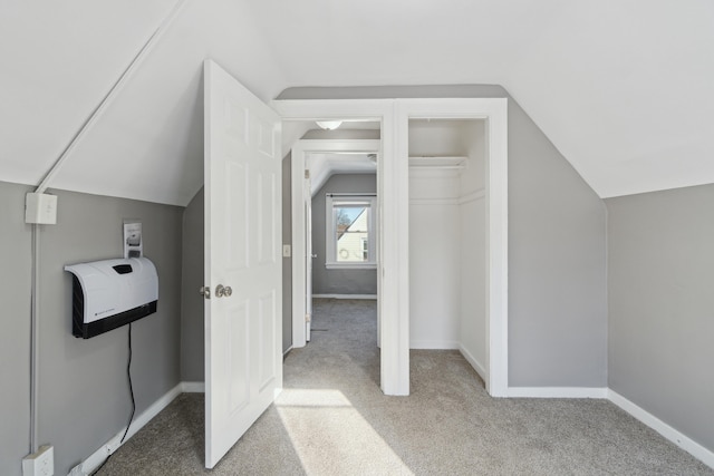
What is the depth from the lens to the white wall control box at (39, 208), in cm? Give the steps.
Edges: (25, 208), (57, 208)
Real size parallel to the image plane ≈ 12.2 cm
Size in the image = 57 - 25 = 32 px
Focal length ≈ 330 px
Depth = focal length × real size / size in the image = 330 × 12.2 / 32 = 125.8 cm
